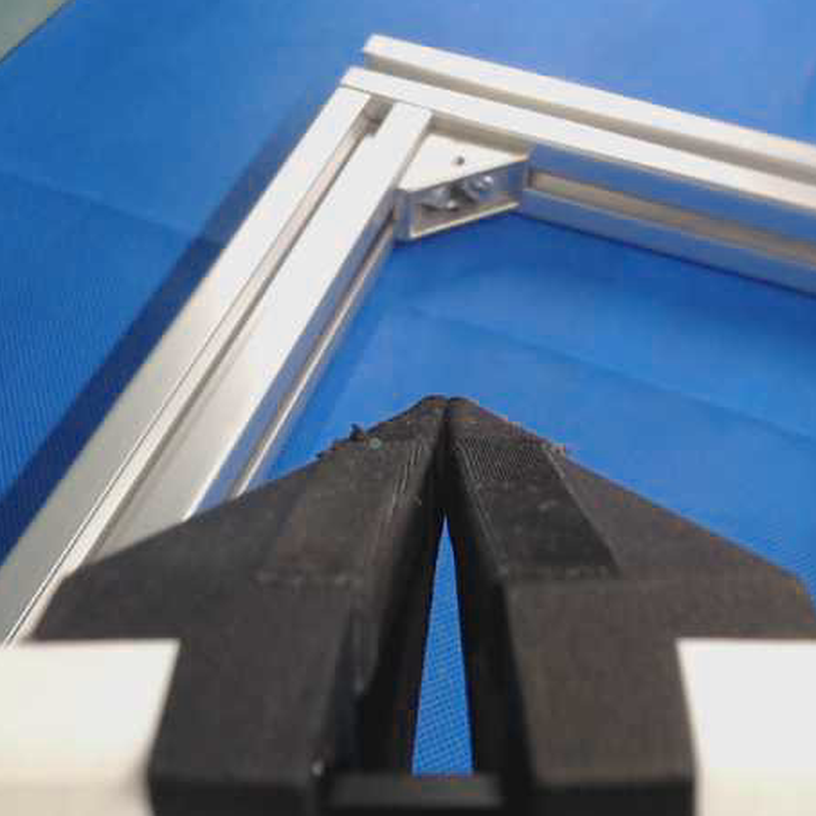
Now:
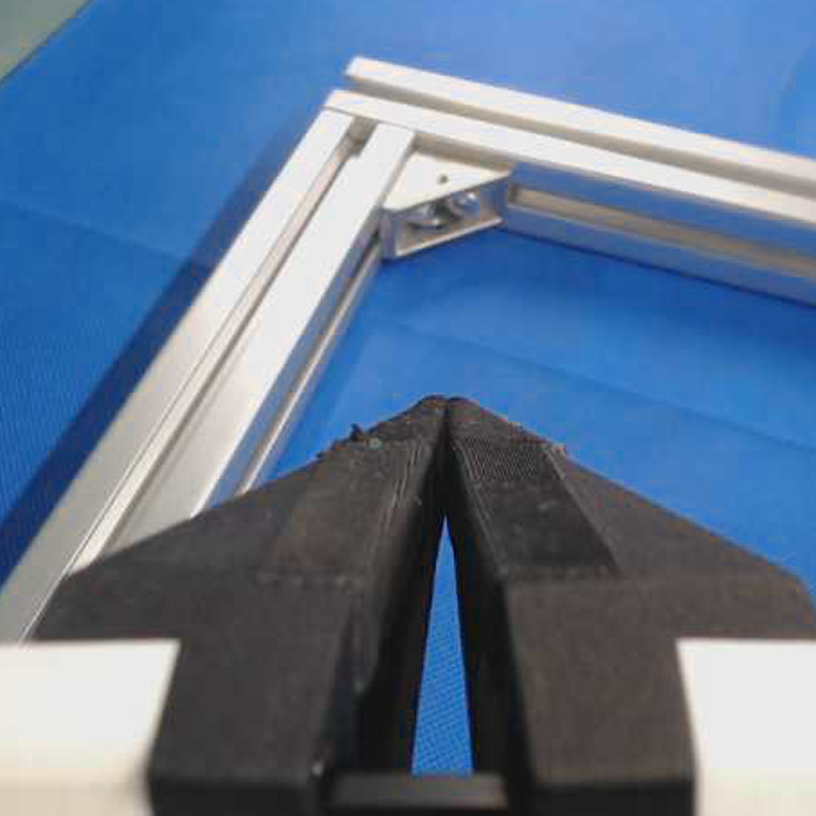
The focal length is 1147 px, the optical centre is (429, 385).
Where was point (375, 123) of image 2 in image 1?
[391, 102]
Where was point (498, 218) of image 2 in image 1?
[514, 202]
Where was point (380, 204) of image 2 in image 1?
[395, 185]
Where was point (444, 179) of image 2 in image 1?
[460, 161]
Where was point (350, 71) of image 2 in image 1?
[366, 48]
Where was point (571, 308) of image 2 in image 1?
[585, 295]
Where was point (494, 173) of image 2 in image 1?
[511, 156]
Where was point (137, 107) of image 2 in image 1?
[148, 80]
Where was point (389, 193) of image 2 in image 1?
[405, 174]
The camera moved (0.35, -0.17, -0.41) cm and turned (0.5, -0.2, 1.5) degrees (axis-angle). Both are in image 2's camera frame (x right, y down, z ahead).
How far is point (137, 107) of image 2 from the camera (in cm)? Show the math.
In image 1: (148, 80)
Lens distortion: small
Without the rotation = (148, 80) rotated by (-0.5, 0.2, -1.5) degrees = (145, 98)
Disparity in y = 98 - 107 = -9 px, too small to triangulate
Estimated depth ≈ 35.9 cm
